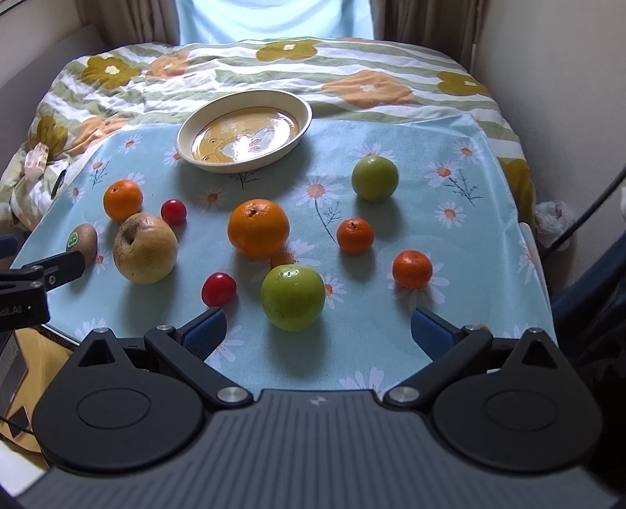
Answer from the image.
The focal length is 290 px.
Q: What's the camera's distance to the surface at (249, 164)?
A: 33.2 cm
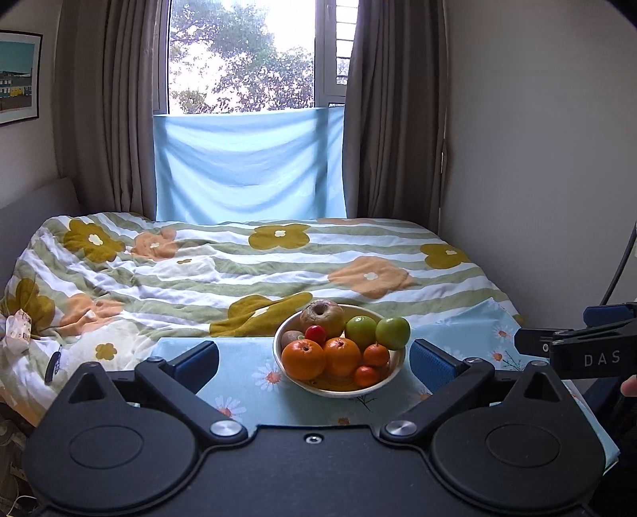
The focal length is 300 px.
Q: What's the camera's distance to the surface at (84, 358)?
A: 59.7 cm
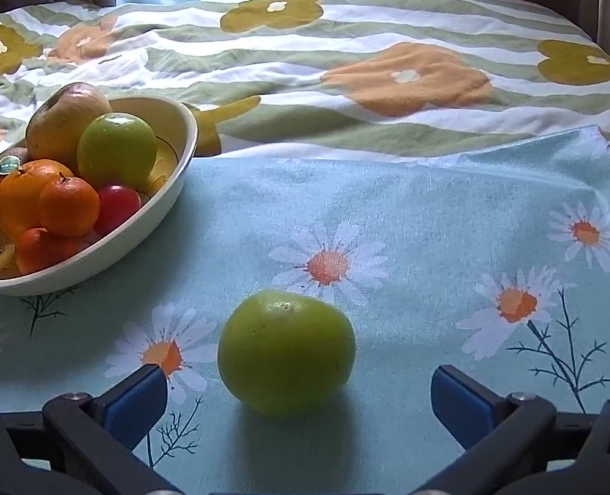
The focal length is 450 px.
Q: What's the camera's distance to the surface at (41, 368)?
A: 20.8 cm
